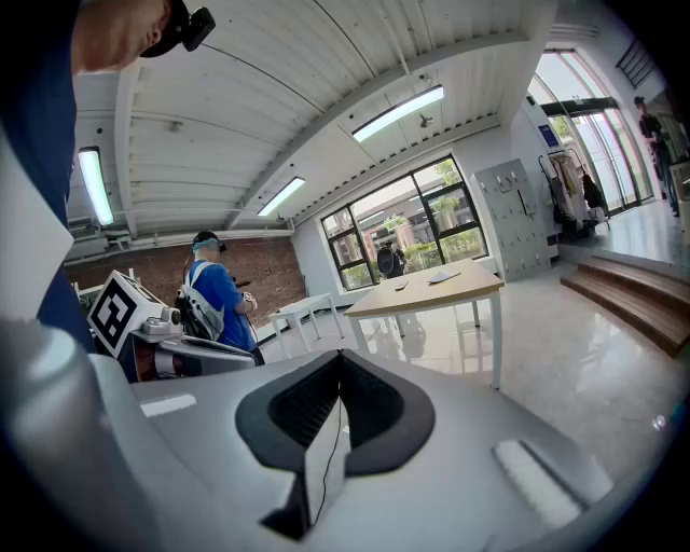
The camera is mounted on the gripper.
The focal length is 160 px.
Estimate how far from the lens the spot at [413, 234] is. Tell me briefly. Looks like 3.26 m.
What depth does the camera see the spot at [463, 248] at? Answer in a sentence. Its depth is about 2.78 m.
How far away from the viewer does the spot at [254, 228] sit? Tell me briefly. 3.73 m from the camera.
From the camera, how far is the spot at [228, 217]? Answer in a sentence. That's 2.82 m.
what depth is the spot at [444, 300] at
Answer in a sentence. I'd say 0.76 m.
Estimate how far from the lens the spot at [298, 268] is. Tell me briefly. Around 4.58 m.
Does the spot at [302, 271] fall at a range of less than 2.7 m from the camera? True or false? false
